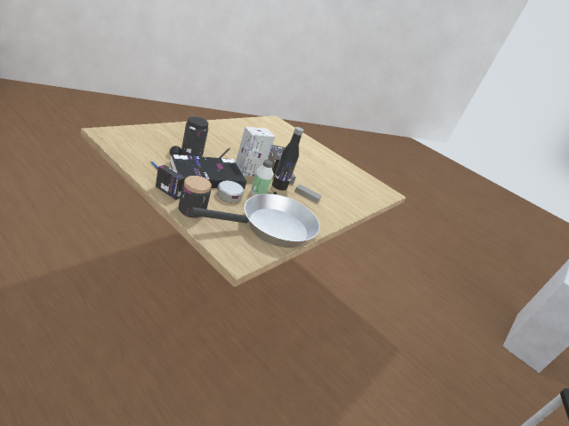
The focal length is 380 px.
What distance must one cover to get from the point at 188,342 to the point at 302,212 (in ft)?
2.675

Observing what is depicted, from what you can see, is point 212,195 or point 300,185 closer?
point 212,195

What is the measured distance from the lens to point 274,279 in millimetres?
2100

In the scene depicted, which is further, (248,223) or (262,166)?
(262,166)

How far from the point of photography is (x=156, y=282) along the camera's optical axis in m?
1.825

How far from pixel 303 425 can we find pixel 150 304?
828 mm

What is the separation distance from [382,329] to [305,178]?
3.355ft

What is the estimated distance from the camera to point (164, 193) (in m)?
1.143

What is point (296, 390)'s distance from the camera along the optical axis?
1.579m

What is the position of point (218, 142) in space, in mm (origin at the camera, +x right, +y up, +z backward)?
(-271, 289, -1549)

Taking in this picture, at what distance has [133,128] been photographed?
4.678 feet

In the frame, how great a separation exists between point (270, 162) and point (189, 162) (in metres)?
0.275

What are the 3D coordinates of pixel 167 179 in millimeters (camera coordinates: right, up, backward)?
(-344, 98, -1116)

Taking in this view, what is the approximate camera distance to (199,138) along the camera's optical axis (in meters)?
1.331

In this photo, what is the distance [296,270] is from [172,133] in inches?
43.50

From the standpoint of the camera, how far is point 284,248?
3.604 feet

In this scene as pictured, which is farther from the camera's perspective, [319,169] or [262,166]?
[319,169]

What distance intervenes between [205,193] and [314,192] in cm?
47.8

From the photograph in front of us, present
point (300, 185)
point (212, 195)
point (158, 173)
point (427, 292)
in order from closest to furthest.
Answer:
point (158, 173)
point (212, 195)
point (300, 185)
point (427, 292)

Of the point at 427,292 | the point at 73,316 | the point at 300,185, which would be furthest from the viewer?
the point at 427,292

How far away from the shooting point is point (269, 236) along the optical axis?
106.0 centimetres

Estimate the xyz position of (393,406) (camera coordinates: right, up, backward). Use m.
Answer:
(0.477, -0.850, -1.658)

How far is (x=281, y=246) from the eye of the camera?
1094 mm
